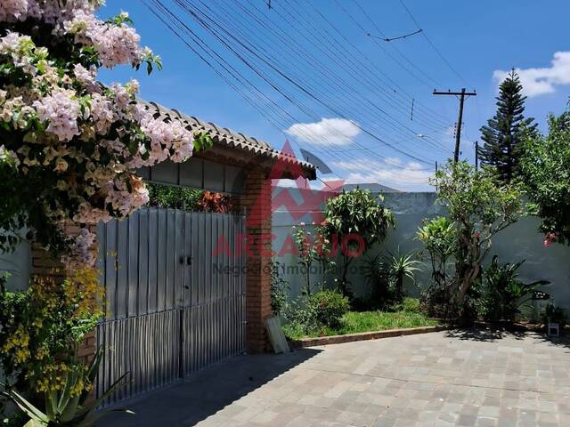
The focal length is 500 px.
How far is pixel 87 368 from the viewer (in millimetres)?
3965

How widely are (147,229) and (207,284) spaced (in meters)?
1.47

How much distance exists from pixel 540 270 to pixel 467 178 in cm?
286

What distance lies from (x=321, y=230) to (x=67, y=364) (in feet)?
26.0

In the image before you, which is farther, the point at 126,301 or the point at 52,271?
the point at 126,301

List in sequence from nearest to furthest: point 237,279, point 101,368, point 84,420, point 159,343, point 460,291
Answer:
point 84,420, point 101,368, point 159,343, point 237,279, point 460,291

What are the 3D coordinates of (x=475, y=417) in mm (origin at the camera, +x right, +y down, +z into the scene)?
(1866, 2006, 4953)

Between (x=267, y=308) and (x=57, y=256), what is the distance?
522 centimetres

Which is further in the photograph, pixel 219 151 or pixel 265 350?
pixel 265 350

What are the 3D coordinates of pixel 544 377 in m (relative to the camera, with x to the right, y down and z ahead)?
(3.28, 2.07, 6.37)

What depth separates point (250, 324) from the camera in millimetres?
7652

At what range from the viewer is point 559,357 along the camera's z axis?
7480 millimetres

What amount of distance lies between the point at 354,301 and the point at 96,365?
315 inches

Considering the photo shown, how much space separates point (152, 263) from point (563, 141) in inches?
282

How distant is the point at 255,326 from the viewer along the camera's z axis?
763 centimetres

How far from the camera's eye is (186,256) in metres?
6.30

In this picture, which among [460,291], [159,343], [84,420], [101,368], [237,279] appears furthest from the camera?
[460,291]

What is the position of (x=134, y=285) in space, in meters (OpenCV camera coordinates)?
(-1.61, 0.77, 5.39)

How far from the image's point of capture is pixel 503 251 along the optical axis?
1057 centimetres

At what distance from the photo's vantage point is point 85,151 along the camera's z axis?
213 centimetres

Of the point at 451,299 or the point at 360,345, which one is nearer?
the point at 360,345

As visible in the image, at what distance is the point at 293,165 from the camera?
7.13 m

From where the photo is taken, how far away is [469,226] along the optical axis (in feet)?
31.1
